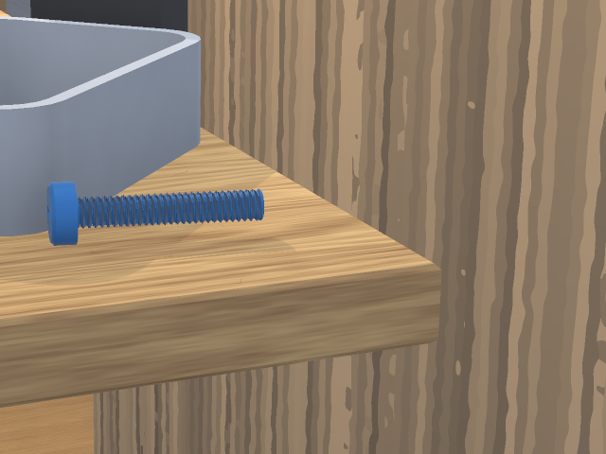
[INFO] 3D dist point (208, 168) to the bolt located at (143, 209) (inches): 4.3
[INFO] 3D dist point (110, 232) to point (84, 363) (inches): 3.5
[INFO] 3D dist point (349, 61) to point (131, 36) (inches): 11.7
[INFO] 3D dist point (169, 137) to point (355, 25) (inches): 13.2
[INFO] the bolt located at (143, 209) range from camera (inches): 22.9
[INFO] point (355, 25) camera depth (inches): 39.5
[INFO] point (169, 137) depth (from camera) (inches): 27.2
